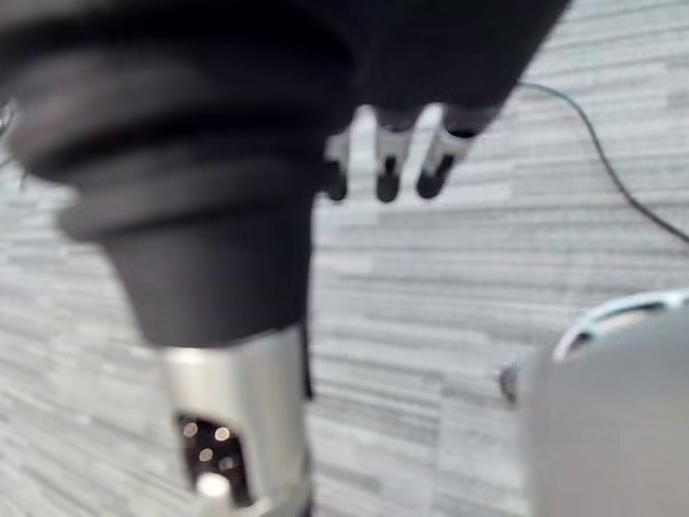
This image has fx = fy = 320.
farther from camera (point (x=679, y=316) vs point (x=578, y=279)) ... Point (x=578, y=279)
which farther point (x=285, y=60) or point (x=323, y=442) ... Point (x=323, y=442)
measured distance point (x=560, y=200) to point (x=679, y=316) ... 41 cm
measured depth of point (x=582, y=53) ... 54 cm
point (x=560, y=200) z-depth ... 51 cm
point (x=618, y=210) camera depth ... 47 cm
